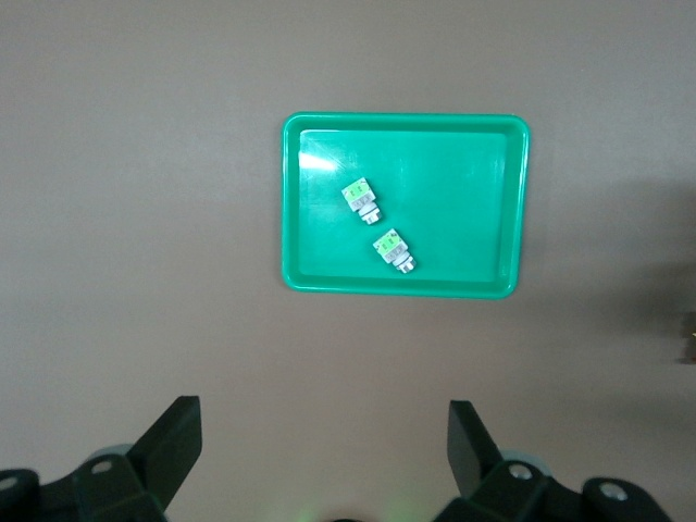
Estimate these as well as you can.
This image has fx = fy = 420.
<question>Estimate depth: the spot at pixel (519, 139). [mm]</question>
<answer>568</answer>
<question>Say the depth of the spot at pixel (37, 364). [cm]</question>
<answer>69.4</answer>
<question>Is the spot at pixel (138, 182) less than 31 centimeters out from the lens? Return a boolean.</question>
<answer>False</answer>
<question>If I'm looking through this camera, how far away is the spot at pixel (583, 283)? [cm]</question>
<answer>61.6</answer>
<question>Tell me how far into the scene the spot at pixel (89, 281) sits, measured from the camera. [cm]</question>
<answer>66.3</answer>
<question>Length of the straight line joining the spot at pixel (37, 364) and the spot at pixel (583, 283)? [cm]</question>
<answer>87.8</answer>
